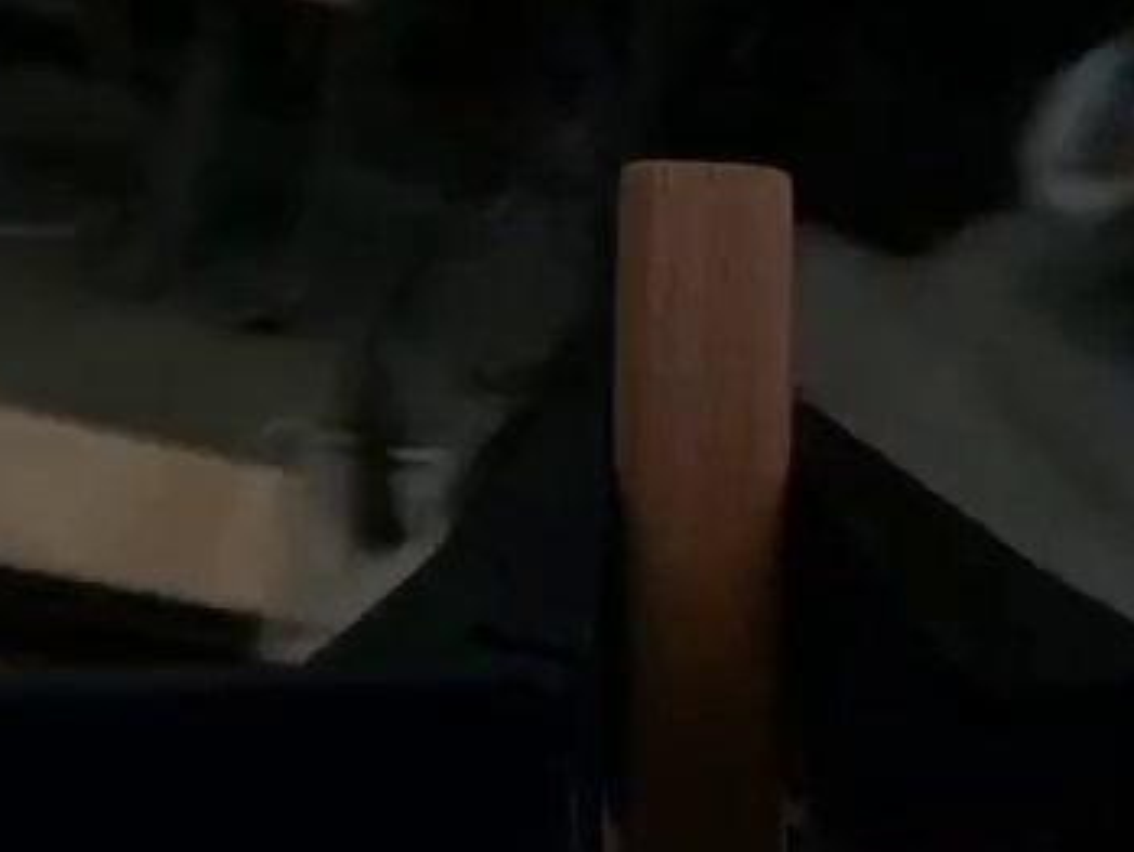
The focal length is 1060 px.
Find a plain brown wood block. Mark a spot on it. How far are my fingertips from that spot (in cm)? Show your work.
Where the fingertips would meet: pixel (700, 464), depth: about 11.0 cm
Plain brown wood block: pixel (700, 434), depth: about 8.6 cm
Ahead = object depth - fingertip depth = 8.6 - 11.0 = -2.4 cm
Right of the fingertips: about -0.2 cm
Down from the fingertips: about -0.7 cm
Total distance = sqrt(ahead^2 + right^2 + down^2) = sqrt((-2.4)^2 + (-0.2)^2 + (-0.7)^2) = 2.5 cm
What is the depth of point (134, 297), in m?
2.16
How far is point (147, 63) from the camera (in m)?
2.56
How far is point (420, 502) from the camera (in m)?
0.41
